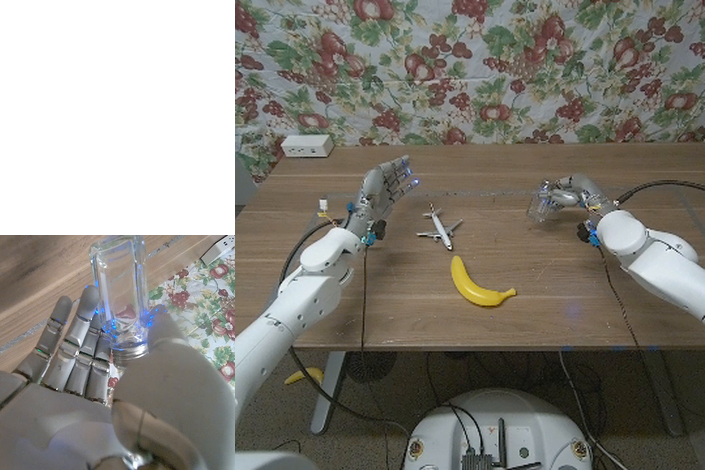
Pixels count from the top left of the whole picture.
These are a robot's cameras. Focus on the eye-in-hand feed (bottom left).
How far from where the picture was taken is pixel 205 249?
0.659 metres

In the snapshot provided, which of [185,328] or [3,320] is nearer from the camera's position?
[3,320]

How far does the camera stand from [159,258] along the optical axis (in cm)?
39.1

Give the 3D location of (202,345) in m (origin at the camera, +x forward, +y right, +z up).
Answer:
(0.621, 0.313, 0.025)

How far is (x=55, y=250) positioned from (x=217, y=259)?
81.5 cm

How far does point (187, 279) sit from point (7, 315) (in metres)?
0.709

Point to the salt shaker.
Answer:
(121, 287)

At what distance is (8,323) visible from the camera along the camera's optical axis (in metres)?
0.192

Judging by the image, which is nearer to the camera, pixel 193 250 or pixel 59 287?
pixel 59 287

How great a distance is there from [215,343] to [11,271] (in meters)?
0.687

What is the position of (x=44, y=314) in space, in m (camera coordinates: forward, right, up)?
(0.238, -0.127, 0.062)

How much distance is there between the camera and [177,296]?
656 mm

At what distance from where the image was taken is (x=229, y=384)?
0.610 m

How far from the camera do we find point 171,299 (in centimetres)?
64.7

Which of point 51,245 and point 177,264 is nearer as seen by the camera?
point 51,245

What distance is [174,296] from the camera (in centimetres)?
65.3

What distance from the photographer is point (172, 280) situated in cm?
67.4

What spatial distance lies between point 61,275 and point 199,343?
576mm
